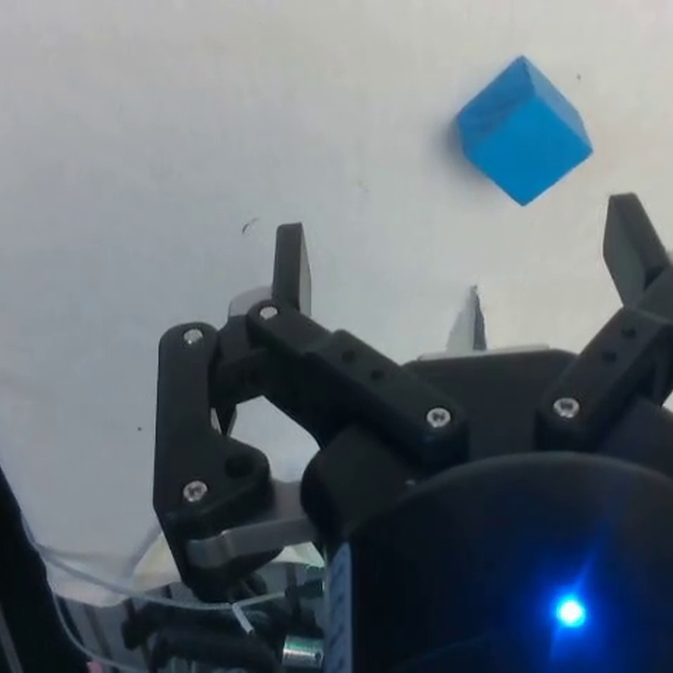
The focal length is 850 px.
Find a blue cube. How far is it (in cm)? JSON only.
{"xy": [523, 129], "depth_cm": 44.3}
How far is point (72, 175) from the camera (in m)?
0.52
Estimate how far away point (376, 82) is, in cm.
48.0
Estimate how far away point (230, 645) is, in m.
0.80
